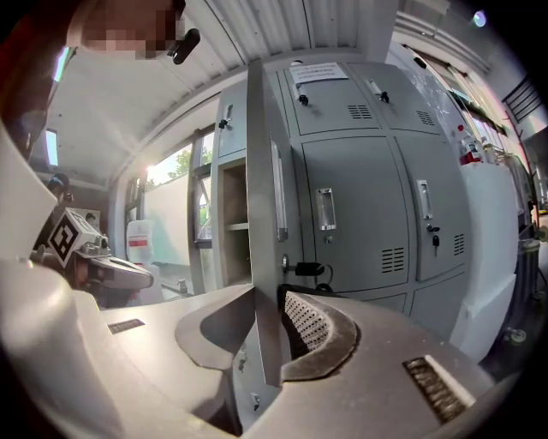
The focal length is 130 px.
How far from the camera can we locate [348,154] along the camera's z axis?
30.4 cm

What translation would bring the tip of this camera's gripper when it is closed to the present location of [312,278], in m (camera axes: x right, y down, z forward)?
(0.107, 0.097, 0.201)

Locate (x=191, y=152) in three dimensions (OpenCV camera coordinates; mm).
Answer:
(-1060, -867, 1385)

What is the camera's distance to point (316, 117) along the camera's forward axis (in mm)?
334

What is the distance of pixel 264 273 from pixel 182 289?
1777 mm

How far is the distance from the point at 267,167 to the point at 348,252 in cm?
29.3

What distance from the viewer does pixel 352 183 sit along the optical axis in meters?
0.30

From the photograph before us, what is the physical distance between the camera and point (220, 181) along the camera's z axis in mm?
421

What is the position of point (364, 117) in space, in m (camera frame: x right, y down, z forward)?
(0.282, -0.321, 0.291)

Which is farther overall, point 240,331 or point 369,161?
point 369,161

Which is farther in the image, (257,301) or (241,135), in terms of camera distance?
(241,135)

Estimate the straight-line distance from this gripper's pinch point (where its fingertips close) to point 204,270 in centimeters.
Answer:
161.2

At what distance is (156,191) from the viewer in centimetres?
168.9

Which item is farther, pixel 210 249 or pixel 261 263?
pixel 210 249

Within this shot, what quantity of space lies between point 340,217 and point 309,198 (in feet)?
0.30

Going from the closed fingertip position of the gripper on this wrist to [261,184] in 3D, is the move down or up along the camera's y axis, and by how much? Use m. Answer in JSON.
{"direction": "up", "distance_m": 0.082}

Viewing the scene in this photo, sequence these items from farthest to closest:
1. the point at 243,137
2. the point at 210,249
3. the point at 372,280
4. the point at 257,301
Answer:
1. the point at 210,249
2. the point at 243,137
3. the point at 372,280
4. the point at 257,301

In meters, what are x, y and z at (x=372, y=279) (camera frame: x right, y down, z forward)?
(0.253, 0.154, 0.266)

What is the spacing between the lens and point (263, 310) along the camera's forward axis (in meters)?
0.10

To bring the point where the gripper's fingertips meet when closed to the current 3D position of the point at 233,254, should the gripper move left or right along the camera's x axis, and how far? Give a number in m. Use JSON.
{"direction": "left", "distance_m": 0.136}

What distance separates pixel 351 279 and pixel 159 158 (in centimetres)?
289.4

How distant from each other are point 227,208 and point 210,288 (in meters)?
1.41

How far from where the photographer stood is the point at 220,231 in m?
0.40

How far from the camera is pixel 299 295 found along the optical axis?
0.274 ft

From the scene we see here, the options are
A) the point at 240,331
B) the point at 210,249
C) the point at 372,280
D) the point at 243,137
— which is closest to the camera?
the point at 240,331

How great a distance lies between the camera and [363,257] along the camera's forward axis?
0.28 m

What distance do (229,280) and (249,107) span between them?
45.1cm
